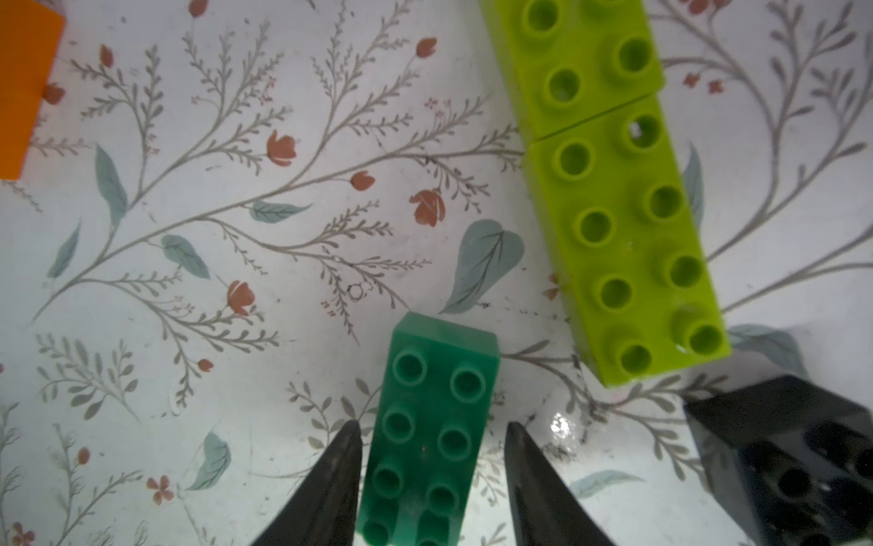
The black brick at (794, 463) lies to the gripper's right.
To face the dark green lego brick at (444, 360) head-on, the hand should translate 0.1 in to the right and 1.1 in up.
